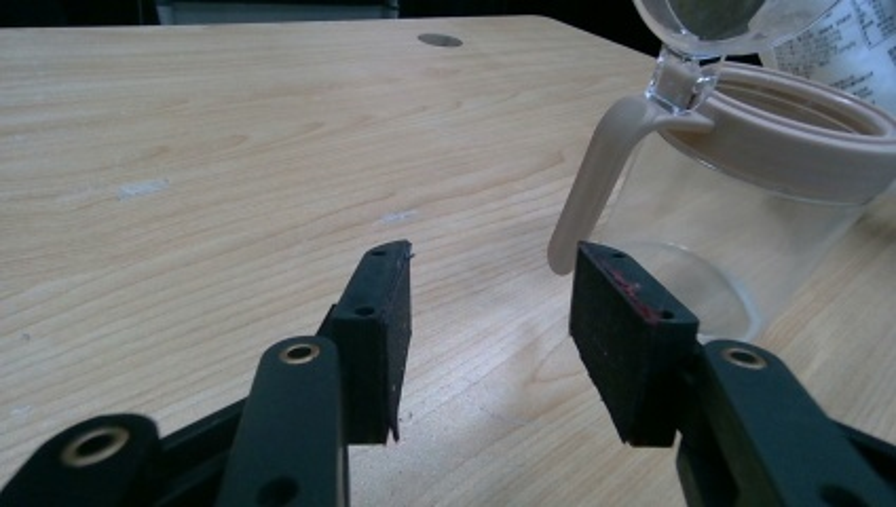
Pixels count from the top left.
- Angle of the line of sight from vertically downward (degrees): 51
